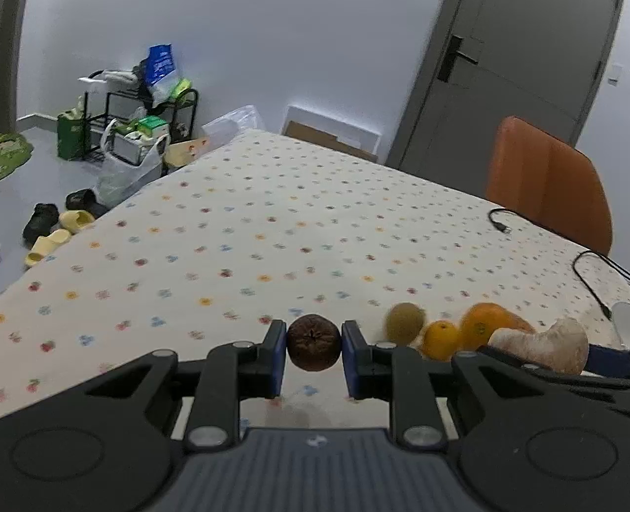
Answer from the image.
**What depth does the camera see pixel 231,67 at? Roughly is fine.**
~1.61 meters

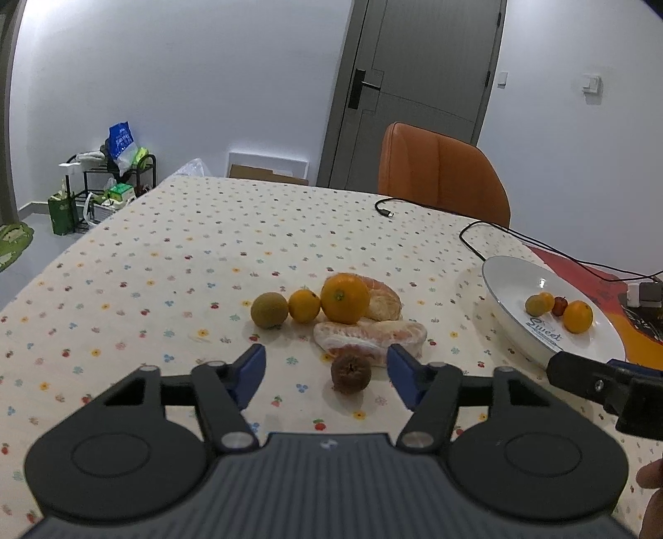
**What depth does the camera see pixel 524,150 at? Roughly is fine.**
~1.18 meters

